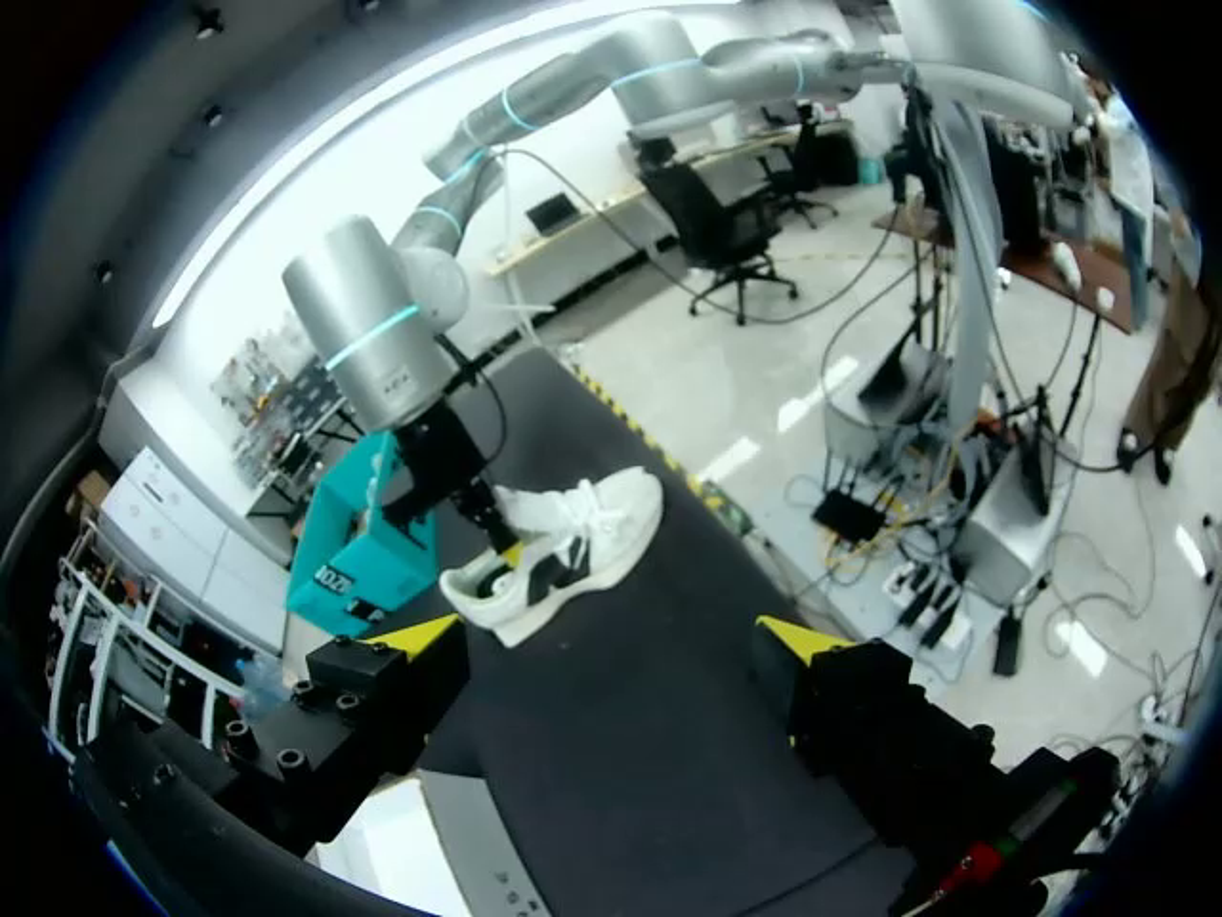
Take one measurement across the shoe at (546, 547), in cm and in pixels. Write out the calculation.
True span ≈ 28.7 cm
Opposite edges: (452, 605), (658, 480)
Span in pixels = √((658 − 452)² + (605 − 480)²) = 241 px
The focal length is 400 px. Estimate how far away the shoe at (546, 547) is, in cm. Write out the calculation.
Distance = focal length × true span ÷ span in pixels = 400 × 28.7 ÷ 241 = 47.6 cm
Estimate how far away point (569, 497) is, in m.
0.47
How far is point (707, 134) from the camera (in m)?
2.74
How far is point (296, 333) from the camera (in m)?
2.17
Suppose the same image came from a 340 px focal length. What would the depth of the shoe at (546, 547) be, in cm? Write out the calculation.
Distance = focal length × true span ÷ span in pixels = 340 × 28.7 ÷ 241 = 40.5 cm
